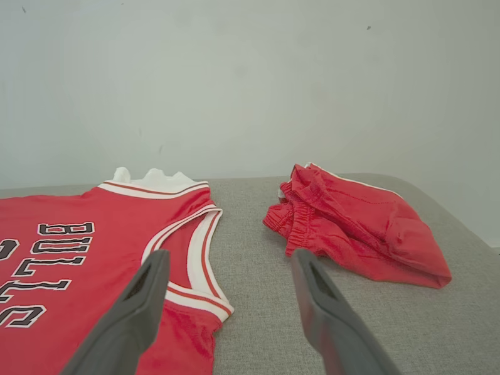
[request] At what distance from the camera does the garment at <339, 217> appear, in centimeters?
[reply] ~29.1 cm
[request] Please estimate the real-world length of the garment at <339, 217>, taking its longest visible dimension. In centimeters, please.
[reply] ~16.2 cm
